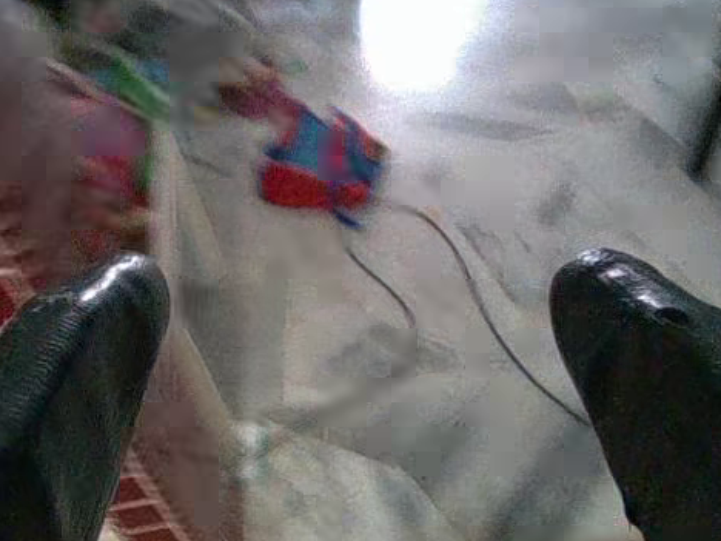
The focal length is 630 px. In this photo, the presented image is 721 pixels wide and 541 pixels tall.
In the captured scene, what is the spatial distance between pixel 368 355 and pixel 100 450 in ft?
3.276

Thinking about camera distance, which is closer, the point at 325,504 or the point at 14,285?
the point at 14,285

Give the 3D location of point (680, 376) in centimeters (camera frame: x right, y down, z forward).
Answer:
(3.6, 1.2, 7.3)

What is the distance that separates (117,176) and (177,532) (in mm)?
460

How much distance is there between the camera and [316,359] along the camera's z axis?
106.8 cm

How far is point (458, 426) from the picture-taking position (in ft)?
3.146

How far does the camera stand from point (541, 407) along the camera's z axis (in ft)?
3.176

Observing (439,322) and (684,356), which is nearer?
(684,356)

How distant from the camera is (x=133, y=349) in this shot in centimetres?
8.7

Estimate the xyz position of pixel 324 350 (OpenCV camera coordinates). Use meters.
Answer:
(-0.064, 0.138, 1.082)

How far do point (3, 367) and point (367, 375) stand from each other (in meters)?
0.988

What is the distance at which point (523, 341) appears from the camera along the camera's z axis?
105.7 cm

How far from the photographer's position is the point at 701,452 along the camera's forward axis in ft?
0.229

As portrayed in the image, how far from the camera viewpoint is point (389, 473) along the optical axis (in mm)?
916

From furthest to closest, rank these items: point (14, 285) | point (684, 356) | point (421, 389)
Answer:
point (421, 389) → point (14, 285) → point (684, 356)

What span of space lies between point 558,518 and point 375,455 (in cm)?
26.1

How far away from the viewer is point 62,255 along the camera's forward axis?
0.406 m

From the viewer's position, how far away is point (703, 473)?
0.070m

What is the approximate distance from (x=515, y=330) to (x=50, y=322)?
3.443 ft

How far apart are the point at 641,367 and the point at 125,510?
0.593m

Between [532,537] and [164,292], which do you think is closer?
[164,292]

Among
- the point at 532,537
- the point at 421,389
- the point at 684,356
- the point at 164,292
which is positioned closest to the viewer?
the point at 684,356

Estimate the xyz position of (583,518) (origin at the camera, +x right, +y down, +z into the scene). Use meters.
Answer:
(0.295, 0.330, 0.861)
